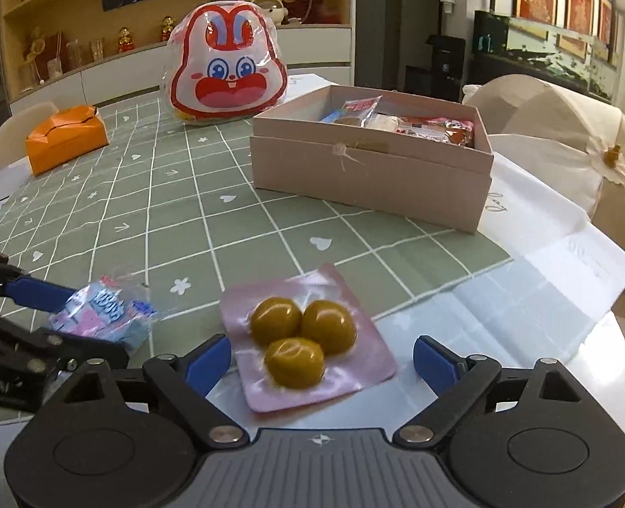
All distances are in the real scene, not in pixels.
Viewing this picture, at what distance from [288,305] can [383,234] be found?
0.103 m

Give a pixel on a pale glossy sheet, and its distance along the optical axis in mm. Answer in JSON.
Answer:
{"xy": [512, 299], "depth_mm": 178}

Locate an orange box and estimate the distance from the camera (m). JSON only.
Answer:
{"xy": [66, 136], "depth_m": 0.400}

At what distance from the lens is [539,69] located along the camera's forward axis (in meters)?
1.341

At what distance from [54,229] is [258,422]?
29.5 cm

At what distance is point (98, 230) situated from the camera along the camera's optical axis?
24.9 centimetres

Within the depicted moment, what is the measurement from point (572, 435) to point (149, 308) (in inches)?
7.20

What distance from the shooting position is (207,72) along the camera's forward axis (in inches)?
16.68

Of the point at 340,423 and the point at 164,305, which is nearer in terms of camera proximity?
the point at 340,423

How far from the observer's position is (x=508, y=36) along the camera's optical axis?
1545 mm

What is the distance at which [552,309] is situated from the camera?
169mm

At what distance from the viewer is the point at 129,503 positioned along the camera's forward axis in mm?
32

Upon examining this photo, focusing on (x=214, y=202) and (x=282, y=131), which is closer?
(x=282, y=131)

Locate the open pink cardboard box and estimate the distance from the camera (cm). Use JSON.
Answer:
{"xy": [373, 182], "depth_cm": 24.3}

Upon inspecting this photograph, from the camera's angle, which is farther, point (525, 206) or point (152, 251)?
point (525, 206)

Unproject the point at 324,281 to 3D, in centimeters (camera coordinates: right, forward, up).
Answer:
(0.7, 19.1, -1.6)

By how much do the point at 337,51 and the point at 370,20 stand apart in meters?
1.791

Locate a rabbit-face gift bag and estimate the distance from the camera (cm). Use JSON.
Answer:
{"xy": [226, 69], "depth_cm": 43.7}

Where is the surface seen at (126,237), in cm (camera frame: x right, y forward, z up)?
(-15.5, 23.7, 1.5)

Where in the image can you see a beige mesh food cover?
[577,151]

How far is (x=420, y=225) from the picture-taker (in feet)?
0.788

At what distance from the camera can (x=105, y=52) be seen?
3.606 ft
